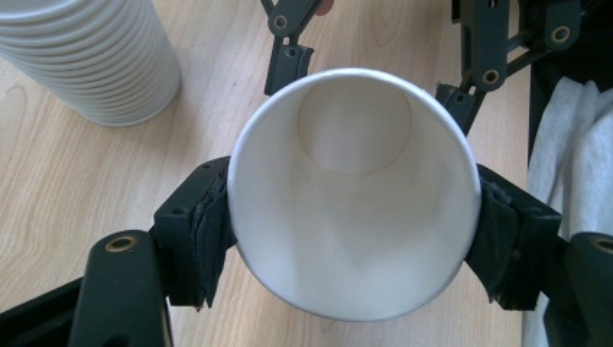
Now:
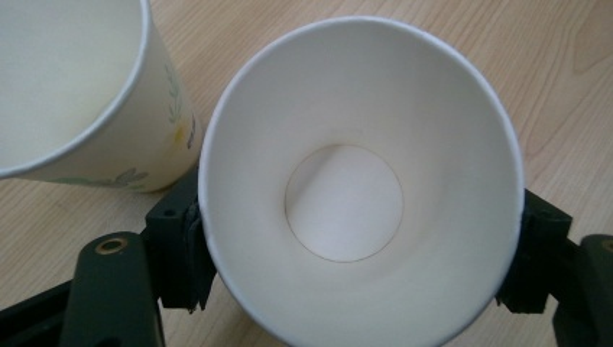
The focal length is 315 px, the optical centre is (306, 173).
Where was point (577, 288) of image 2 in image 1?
on the gripper
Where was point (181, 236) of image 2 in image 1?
on the gripper
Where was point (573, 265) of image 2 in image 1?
on the gripper
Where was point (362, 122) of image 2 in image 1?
out of view
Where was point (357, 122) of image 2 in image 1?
out of view
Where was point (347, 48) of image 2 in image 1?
out of view
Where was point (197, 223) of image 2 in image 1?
on the gripper
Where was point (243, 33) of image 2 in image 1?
out of view
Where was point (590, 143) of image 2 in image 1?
out of view
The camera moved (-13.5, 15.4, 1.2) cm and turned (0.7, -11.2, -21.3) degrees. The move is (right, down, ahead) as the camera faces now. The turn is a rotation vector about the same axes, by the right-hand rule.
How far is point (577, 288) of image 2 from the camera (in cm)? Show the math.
Same point in image 1: it moves with the camera, so can't triangulate
Depth by eye ≈ 6.0 cm
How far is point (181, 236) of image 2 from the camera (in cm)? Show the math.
Same point in image 1: it moves with the camera, so can't triangulate
Depth by eye ≈ 6.7 cm
